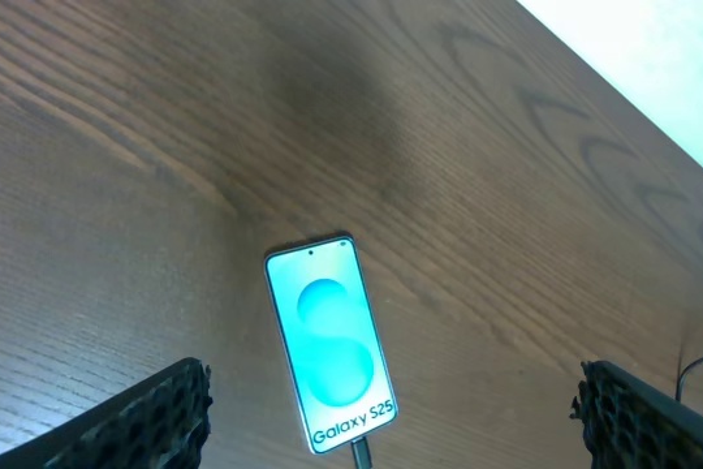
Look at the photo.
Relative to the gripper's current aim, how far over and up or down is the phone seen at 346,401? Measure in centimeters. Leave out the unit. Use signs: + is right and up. [-3.3, -17.3]
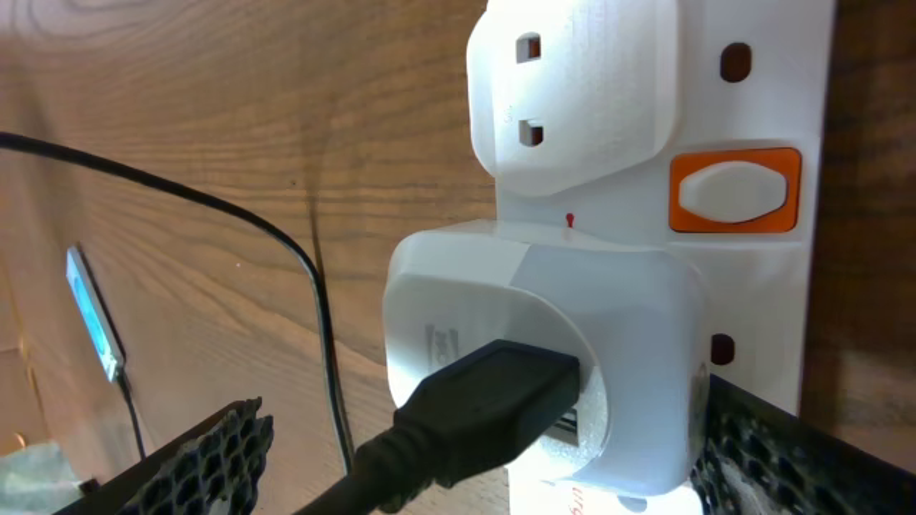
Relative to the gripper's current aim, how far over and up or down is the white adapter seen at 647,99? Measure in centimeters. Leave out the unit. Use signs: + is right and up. [3.8, 6.1]
